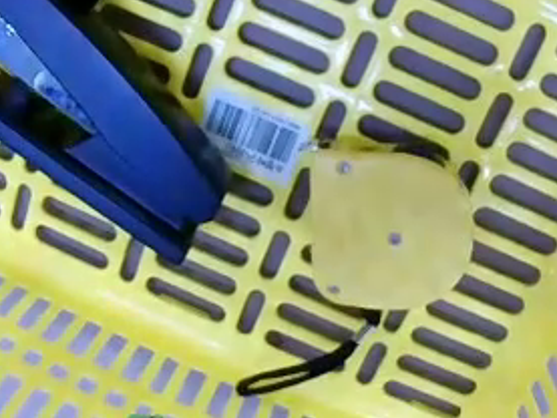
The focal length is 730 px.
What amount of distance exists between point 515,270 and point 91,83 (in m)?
0.170

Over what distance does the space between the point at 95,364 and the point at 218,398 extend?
0.165 feet

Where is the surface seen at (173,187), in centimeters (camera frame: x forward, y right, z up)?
(25.1, -3.6, 0.7)

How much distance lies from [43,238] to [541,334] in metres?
0.210

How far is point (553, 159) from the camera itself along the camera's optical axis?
255mm

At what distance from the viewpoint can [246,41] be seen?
26.3 centimetres

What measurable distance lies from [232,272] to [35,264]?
0.291 ft

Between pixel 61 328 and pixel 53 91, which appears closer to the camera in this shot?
pixel 53 91

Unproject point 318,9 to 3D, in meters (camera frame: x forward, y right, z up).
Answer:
(0.255, 0.013, 0.071)

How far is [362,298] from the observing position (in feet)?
0.855

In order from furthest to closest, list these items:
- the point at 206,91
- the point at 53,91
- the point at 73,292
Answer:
the point at 73,292 → the point at 206,91 → the point at 53,91

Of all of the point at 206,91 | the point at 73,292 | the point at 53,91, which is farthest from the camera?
the point at 73,292

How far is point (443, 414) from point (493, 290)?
0.201ft

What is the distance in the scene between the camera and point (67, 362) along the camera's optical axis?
271 mm

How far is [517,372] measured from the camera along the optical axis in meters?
0.279

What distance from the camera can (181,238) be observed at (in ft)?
0.847

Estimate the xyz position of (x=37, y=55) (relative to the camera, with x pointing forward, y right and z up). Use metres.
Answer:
(0.236, -0.083, 0.052)

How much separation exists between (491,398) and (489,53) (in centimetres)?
14.1

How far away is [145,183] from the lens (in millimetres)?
252

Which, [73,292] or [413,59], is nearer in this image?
[413,59]

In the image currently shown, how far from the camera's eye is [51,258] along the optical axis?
0.306m

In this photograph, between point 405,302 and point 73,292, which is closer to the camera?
point 405,302

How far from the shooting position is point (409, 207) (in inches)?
9.85
